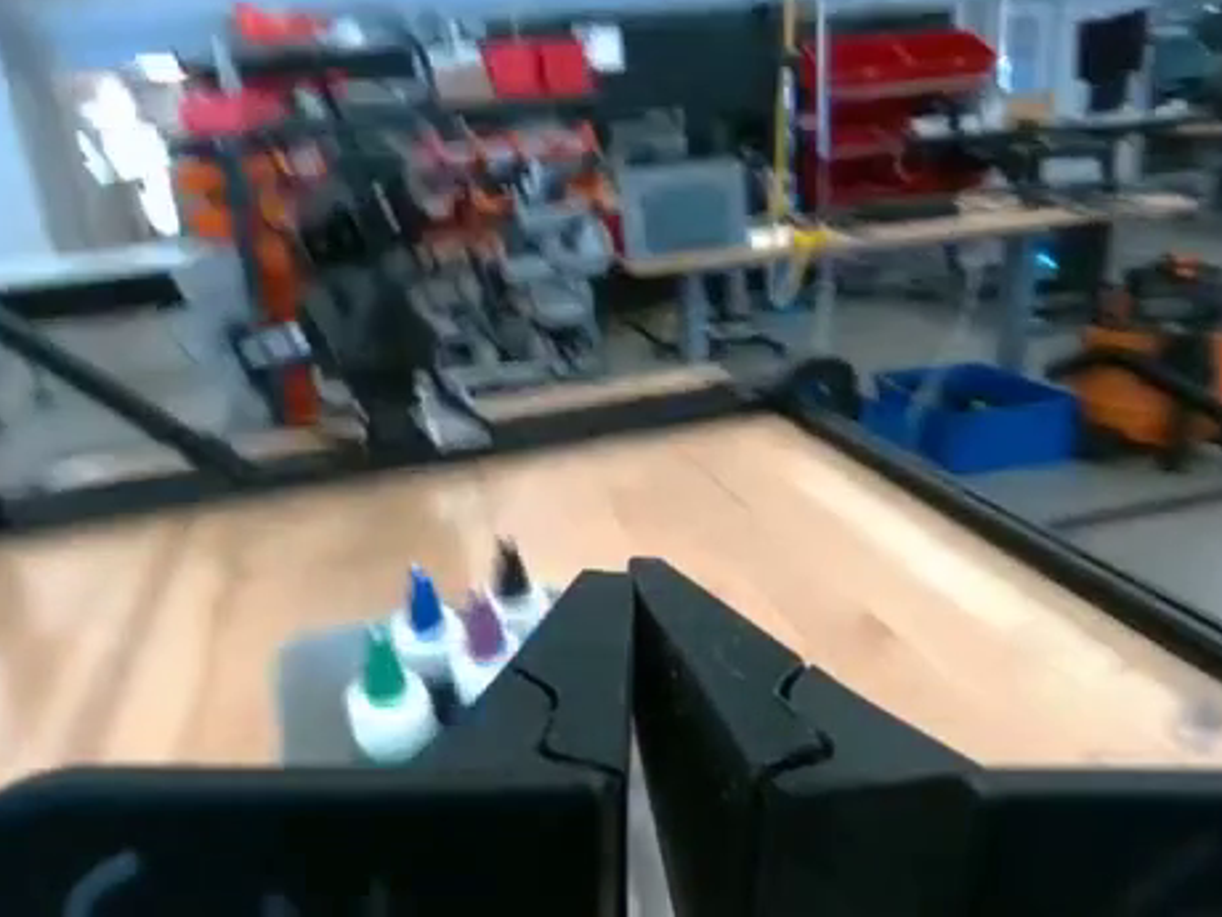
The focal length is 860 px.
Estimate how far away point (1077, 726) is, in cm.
38.6
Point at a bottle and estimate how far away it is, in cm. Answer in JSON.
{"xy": [389, 705], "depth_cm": 29.5}
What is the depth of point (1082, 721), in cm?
39.0
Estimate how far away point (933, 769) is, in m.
0.057
